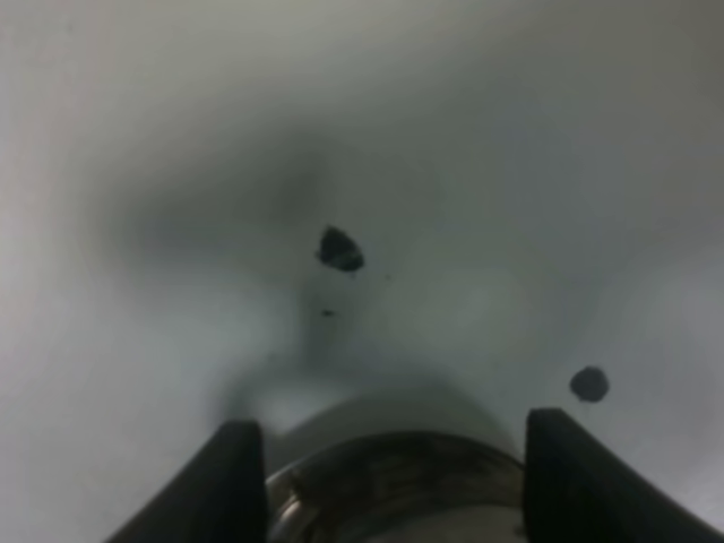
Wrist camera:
Q1. Of point x=204, y=86 and point x=279, y=458, which is a longer way from the camera?
A1. point x=279, y=458

Q2. Answer this for the image: the teapot seen at x=390, y=480 closer to the camera than point x=509, y=67? Write 1 for yes and 0 for no.
A2. 0

Q3. Point x=28, y=407 is how far from the camera?
A3. 14.3 cm

Q4. Work out how far the teapot seen at x=390, y=480 is from point x=595, y=126.
A4. 9.0 cm

Q5. What is the distance between the camera and point x=69, y=410?
A5. 14.5 cm

Q6. How far back from the lens is point x=410, y=381?
A6. 15.8 cm

